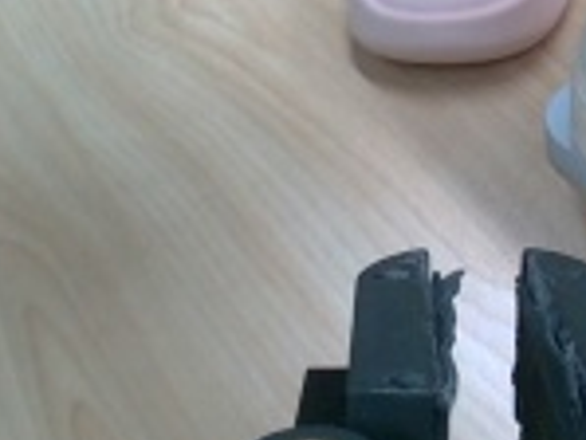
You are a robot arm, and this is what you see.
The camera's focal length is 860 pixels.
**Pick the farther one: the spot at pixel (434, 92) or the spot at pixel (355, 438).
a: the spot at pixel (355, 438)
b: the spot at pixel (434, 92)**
b

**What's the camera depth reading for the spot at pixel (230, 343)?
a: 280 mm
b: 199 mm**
a

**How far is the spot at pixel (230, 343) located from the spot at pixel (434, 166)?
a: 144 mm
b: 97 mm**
b

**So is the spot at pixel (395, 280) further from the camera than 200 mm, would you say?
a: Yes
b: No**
b

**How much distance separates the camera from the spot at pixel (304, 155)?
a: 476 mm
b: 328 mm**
b

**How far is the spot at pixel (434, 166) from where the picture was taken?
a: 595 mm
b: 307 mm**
b

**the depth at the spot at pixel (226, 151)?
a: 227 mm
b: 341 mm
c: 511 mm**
b

